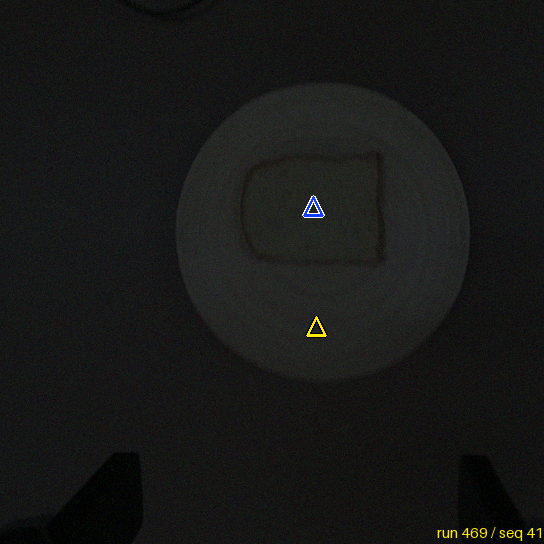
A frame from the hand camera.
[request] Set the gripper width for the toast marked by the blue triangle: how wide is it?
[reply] I'd say 14.4 cm.
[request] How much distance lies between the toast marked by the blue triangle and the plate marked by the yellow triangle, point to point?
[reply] Estimated: 13.0 cm.
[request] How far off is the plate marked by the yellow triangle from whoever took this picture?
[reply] Estimated at 59.0 cm.
